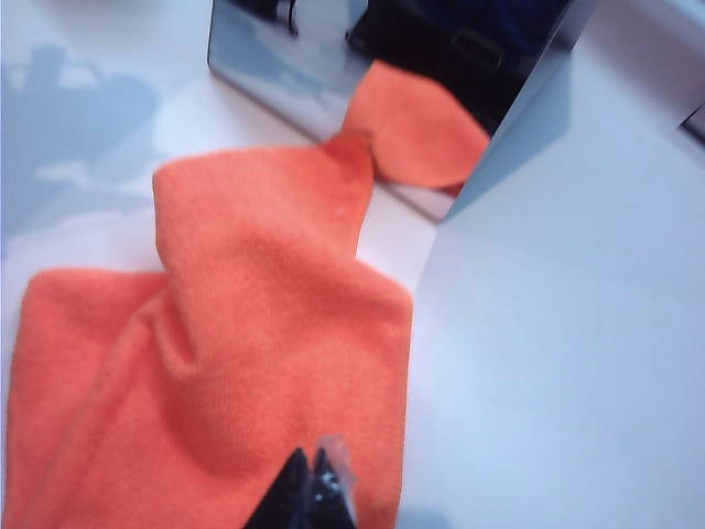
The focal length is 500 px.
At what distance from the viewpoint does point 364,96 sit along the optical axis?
11.44 inches

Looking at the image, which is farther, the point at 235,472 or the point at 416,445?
the point at 416,445

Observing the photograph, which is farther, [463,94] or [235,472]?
[463,94]

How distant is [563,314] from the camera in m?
0.301

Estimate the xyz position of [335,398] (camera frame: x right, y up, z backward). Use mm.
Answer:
(-11, -62, -230)

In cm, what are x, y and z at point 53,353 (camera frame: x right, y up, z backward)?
(-14.1, -4.2, -23.2)

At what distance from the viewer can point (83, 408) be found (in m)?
0.219

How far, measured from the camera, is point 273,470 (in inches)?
8.57

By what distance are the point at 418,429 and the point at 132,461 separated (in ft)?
0.439

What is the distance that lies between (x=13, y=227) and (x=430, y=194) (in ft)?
0.778

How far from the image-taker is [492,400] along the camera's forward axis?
0.270 metres

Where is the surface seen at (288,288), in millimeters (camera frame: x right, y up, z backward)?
(-33, -12, -236)

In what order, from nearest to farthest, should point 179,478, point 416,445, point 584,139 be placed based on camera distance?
point 179,478, point 416,445, point 584,139

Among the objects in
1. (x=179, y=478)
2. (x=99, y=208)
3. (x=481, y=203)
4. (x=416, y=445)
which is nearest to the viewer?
(x=179, y=478)

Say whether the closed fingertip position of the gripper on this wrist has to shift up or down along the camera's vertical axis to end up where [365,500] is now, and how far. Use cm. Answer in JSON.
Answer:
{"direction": "down", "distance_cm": 6.8}

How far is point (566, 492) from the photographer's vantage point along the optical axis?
253mm

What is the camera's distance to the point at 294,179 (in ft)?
0.936

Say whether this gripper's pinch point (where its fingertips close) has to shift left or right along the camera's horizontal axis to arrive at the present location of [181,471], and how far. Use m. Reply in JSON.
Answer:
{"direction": "left", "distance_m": 0.068}

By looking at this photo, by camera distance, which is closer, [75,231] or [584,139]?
[75,231]

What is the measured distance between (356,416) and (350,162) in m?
0.156

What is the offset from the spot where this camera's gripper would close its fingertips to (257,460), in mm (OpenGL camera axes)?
(-35, -49, -124)

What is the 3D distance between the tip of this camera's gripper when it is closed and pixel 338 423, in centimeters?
13.5

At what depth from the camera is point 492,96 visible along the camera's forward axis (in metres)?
0.253

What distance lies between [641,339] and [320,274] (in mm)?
201

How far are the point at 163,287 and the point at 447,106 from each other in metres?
0.175

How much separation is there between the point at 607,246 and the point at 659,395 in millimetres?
97

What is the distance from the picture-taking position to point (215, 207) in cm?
23.8
